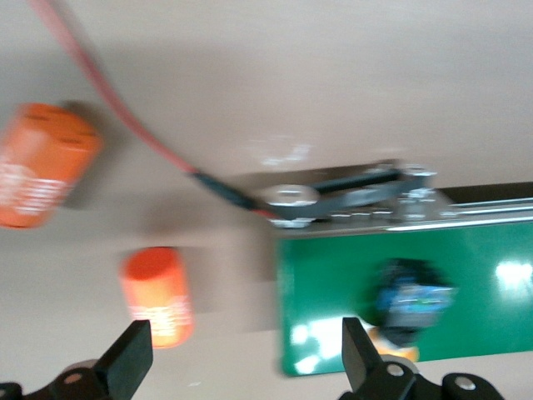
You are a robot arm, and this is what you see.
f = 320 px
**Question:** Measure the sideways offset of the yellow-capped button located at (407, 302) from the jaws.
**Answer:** Roughly 0.111 m right for the yellow-capped button located at (407, 302).

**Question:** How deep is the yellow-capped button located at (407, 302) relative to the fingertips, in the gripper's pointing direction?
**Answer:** 0.069 m along the approach axis.

